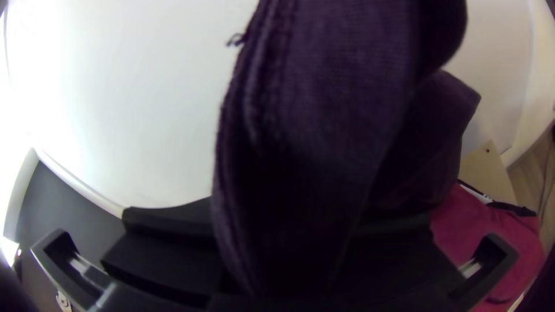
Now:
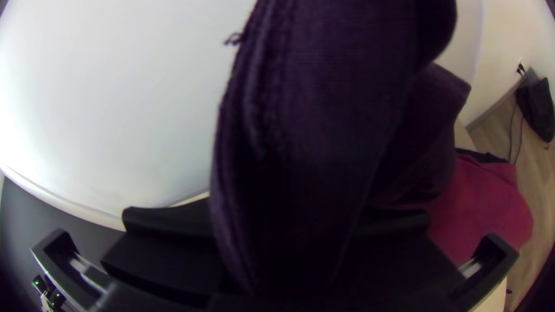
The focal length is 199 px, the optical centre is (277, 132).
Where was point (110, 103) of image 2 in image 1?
[198, 131]
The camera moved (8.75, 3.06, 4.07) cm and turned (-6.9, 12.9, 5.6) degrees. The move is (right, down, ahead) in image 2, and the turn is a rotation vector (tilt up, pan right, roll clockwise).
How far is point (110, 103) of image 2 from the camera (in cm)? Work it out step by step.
In image 1: (198, 131)
Lens distortion: too large to triangulate
Estimated depth ≈ 27.2 cm
